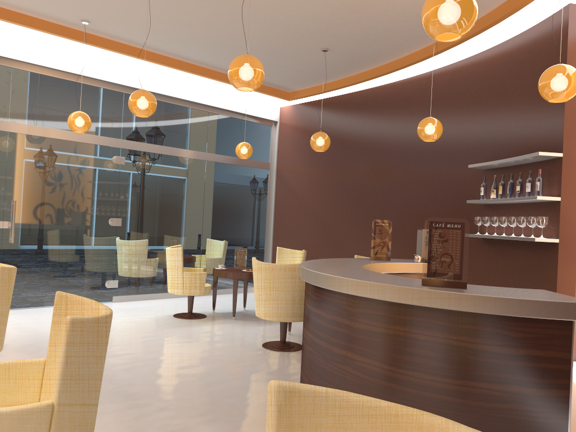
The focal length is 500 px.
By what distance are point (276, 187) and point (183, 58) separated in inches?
129

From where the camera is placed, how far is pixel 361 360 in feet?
10.3

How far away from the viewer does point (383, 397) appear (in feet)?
9.89

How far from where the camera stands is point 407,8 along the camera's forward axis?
5.82 m

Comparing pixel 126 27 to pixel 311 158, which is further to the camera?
pixel 311 158

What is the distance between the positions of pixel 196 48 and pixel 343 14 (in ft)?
8.30

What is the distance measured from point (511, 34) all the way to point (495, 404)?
4956mm

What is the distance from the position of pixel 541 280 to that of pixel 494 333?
2.97 metres

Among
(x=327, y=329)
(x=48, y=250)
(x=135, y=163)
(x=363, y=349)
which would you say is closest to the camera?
(x=363, y=349)

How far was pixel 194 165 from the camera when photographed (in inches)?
356

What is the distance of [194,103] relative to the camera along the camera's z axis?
354 inches

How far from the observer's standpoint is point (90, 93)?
25.3ft

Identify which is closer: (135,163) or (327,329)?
(327,329)

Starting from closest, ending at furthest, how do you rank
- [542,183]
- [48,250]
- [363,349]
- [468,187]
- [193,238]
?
[363,349]
[542,183]
[468,187]
[48,250]
[193,238]

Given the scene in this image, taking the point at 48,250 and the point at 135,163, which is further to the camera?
the point at 135,163

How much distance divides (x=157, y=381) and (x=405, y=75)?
5968 mm

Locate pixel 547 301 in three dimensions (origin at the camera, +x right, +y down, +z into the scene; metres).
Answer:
(1.37, 0.45, 2.62)

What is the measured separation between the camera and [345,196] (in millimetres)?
8840

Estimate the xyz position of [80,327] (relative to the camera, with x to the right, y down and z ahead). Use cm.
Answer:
(-84, 45, 202)

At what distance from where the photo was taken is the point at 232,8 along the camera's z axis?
6054mm

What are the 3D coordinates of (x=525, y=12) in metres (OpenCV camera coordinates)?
(2.61, -2.24, 5.49)

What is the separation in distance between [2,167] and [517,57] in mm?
6850

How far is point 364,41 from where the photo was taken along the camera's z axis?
6938mm
